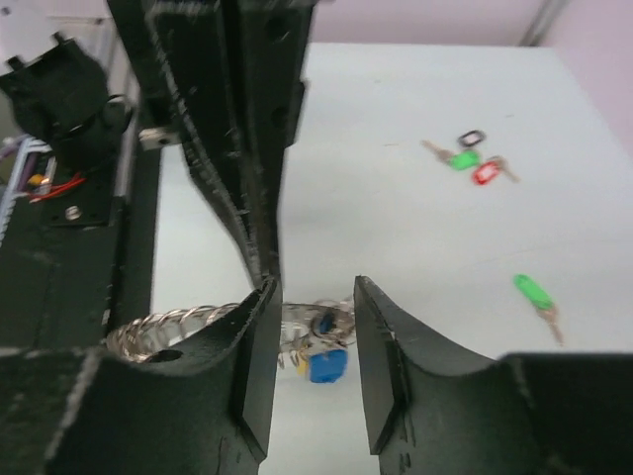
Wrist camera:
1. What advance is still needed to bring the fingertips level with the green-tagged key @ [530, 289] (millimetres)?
The green-tagged key @ [530, 289]: 158 mm.
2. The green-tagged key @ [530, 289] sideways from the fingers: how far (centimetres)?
About 24.8 cm right.
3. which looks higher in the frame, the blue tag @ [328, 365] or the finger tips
In the frame, the finger tips appear higher than the blue tag @ [328, 365].
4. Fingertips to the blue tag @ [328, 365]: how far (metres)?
Around 0.094 m, I'd say.
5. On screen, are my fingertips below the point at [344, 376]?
No.
